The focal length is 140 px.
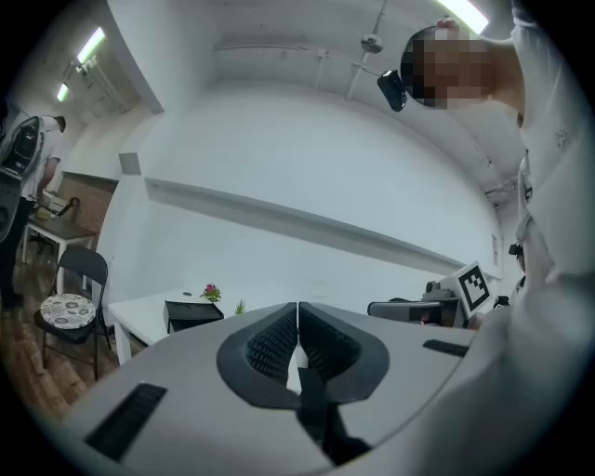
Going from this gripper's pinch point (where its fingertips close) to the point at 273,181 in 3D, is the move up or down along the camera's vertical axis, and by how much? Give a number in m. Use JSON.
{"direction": "up", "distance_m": 0.405}

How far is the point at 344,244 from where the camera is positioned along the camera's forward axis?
0.987m

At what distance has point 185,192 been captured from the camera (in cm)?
96.3

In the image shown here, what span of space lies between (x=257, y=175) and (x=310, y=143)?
45.6cm

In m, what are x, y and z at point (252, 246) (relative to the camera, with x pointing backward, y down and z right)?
(-0.939, 0.071, -0.310)

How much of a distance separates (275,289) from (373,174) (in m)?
1.084

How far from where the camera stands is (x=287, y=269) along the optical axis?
0.934 meters

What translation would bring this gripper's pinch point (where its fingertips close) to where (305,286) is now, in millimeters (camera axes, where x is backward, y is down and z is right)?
(-815, 290, 45)

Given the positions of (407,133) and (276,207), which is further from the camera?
(407,133)

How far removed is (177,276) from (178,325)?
25.65 inches

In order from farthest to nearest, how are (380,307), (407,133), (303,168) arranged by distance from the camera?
(407,133) → (303,168) → (380,307)

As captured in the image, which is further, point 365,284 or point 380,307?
point 365,284

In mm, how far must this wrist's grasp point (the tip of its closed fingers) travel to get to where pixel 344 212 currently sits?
830

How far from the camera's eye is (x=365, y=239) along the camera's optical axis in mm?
1001

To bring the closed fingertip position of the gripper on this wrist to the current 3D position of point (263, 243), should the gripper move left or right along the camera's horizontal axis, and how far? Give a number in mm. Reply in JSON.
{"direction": "left", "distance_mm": 241}

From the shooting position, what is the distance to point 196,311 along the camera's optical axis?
1.645 feet

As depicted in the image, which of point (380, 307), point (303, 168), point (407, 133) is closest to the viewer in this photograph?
point (380, 307)

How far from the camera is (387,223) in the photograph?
874mm

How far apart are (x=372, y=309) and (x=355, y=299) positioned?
0.895 meters

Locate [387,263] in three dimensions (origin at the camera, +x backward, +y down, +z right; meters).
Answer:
(-0.984, 0.213, 0.703)

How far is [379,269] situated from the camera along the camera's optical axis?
974 mm

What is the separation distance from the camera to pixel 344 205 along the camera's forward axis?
866mm

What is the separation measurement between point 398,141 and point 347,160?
26.78 inches

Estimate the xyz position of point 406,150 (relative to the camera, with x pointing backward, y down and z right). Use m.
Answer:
(-0.996, -0.812, 1.022)

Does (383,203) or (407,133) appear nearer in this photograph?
(383,203)

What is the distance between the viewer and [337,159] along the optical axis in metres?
0.912

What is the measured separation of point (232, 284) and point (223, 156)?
0.918 m
